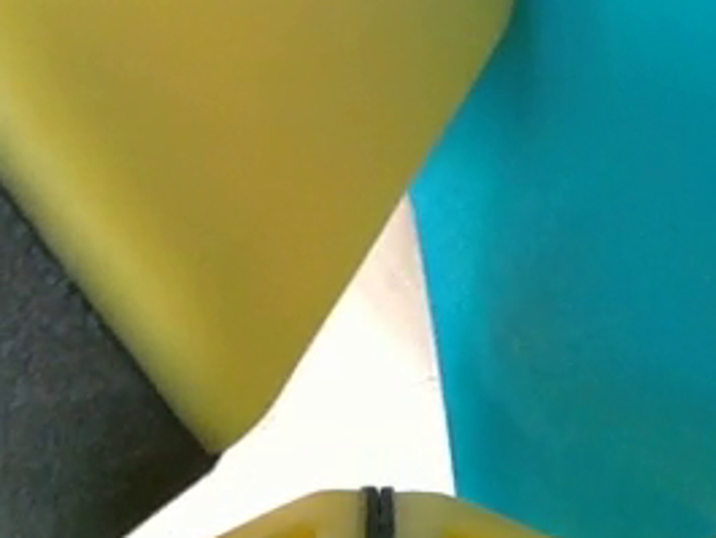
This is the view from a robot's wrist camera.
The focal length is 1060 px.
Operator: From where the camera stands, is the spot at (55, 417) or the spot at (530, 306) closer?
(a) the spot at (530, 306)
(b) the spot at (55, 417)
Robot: b
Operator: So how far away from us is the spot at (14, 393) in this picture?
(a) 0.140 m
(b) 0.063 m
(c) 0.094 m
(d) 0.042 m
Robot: b
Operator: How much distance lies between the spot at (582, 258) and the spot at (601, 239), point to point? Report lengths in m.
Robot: 0.003 m.
